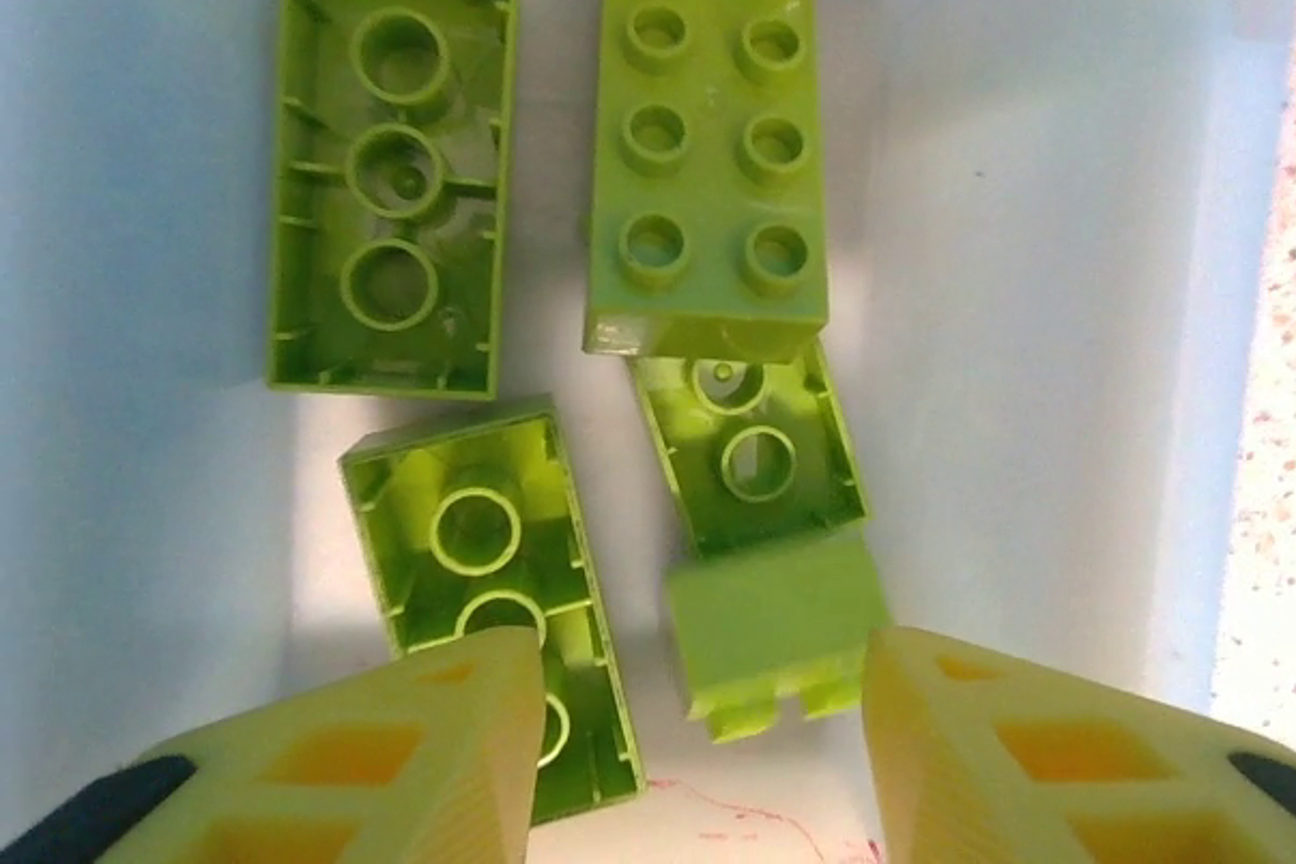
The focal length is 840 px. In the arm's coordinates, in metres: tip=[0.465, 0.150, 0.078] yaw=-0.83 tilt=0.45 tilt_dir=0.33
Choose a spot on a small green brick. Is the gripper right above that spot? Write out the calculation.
Small green brick: pixel (774, 645)
Spot straight below the gripper: (636, 532)
Offset right in the image ≈ 0.017 m
Offset up in the image ≈ -0.010 m
Image right, in the arm's axes = (cos(yaw), sin(yaw)) = (cos(-0.83), sin(-0.83)) = (0.675, -0.738)
Image up, in the arm's axes = (-sin(yaw), cos(yaw)) = (0.738, 0.675)
Move = offset right × image right + offset up × image up = 0.017 × (0.675, -0.738) + (-0.010) × (0.738, 0.675) = (0.004, -0.019) m
Target = tip + move = (0.465, 0.150) + (0.004, -0.019) = (0.469, 0.131) m
Length of the move = √(0.004² + (-0.019)²) = 0.019 m
Lined up (within 0.02 m)? 0.019 < 0.02, so yes
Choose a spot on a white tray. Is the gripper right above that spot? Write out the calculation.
White tray: pixel (1032, 261)
Spot straight below the gripper: (636, 532)
Offset right in the image ≈ 0.043 m
Offset up in the image ≈ 0.045 m
Image right, in the arm's axes = (cos(yaw), sin(yaw)) = (cos(-0.83), sin(-0.83)) = (0.675, -0.738)
Image up, in the arm's axes = (-sin(yaw), cos(yaw)) = (0.738, 0.675)
Move = offset right × image right + offset up × image up = 0.043 × (0.675, -0.738) + 0.045 × (0.738, 0.675) = (0.062, -0.001) m
Target = tip + move = (0.465, 0.150) + (0.062, -0.001) = (0.527, 0.149) m
Length of the move = √(0.062² + (-0.001)²) = 0.062 m
Lined up (within 0.02 m)? 0.062 ≥ 0.02, so no
